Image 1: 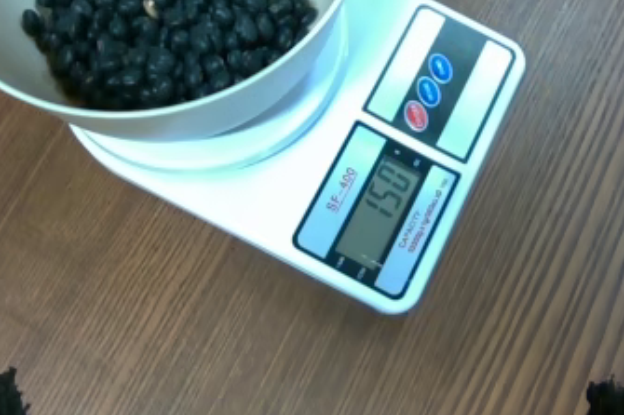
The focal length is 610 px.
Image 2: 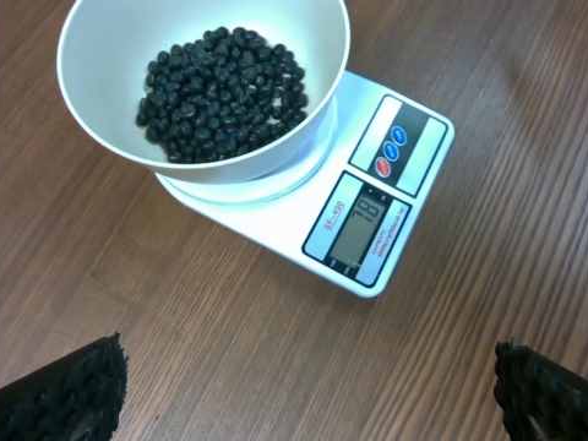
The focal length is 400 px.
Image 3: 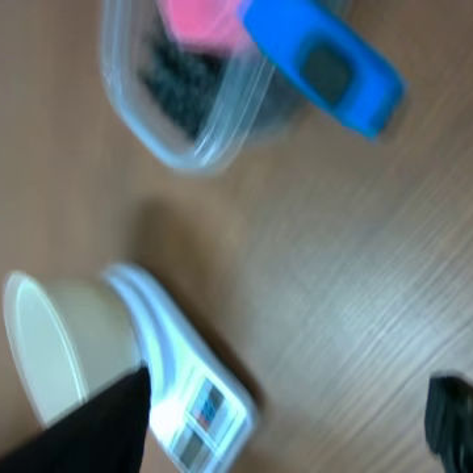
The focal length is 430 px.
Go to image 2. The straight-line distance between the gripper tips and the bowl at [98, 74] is 24.0 cm.
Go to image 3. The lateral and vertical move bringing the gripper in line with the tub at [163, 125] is 7.8 cm to the left and 2.7 cm up.
